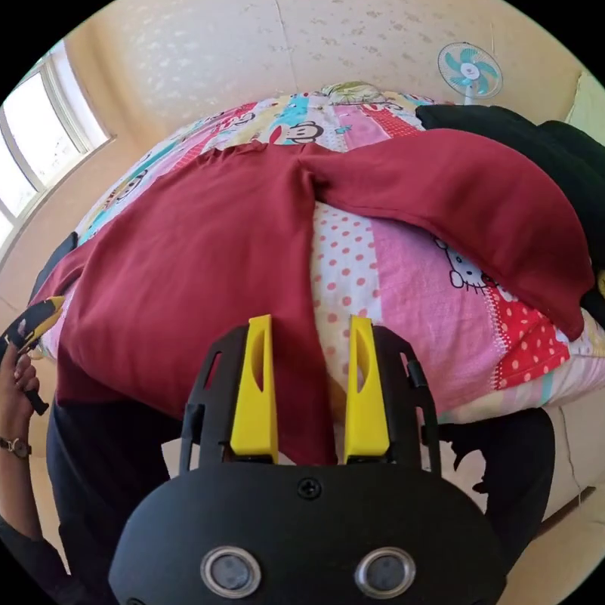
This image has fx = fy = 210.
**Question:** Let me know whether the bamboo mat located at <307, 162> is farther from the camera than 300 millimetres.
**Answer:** Not found.

**Question:** Camera-to-point <430, 322> range in millimetres?
**Answer:** 167

**Question:** Straight-line distance, point <430, 265> to point <334, 306> in millimetres?
**Answer:** 114

